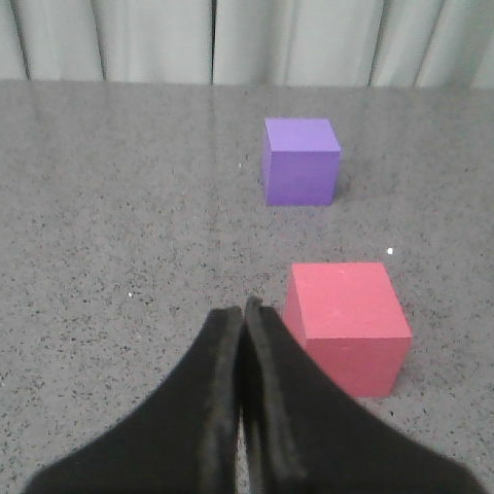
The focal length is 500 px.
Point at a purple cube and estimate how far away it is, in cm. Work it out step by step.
Position in the image: (301, 146)
Opposite edges: (301, 118), (301, 205)
Size in pixels = 205 − 118 = 87 px
Actual size ≈ 8.1 cm
Depth = focal length × actual size / size in pixels = 500 × 8.1 / 87 = 46.6 cm
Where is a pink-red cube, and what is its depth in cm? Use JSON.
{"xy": [345, 316], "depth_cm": 28.9}
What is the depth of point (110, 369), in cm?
32.6
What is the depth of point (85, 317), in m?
0.359
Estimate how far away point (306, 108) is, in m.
0.626
